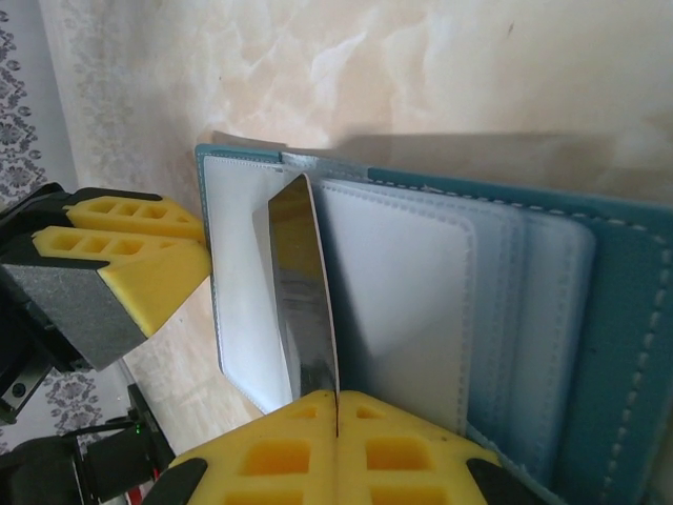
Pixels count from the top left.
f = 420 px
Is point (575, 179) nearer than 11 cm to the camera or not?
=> Yes.
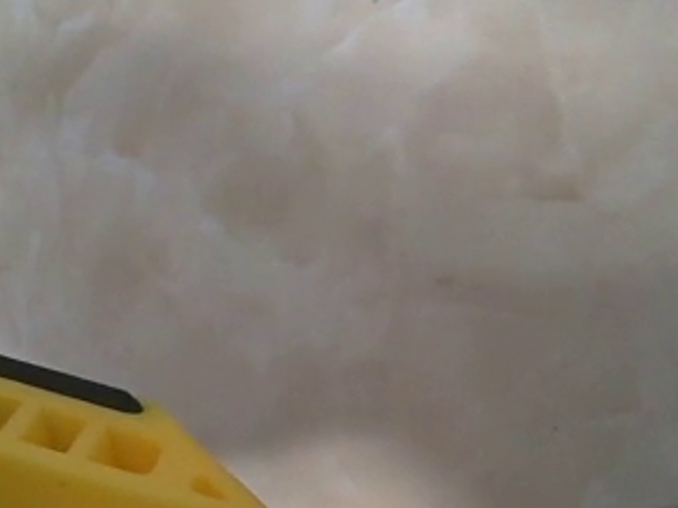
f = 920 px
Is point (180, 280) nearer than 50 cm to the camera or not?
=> Yes.
